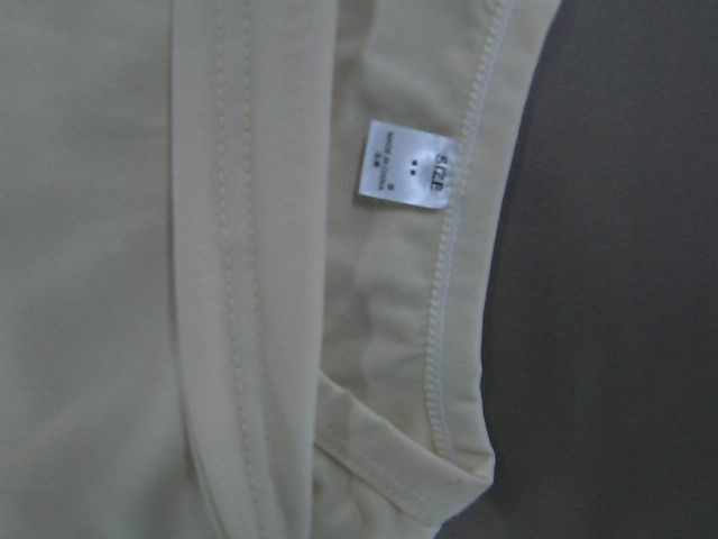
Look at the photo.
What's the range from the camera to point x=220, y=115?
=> 13.7 centimetres from the camera.
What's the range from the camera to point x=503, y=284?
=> 15.3 centimetres from the camera.
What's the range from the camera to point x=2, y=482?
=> 13.5 centimetres from the camera.
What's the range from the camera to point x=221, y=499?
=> 14.1 centimetres from the camera.
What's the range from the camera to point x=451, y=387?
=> 15.0 centimetres from the camera.
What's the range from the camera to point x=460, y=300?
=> 14.9 centimetres from the camera.
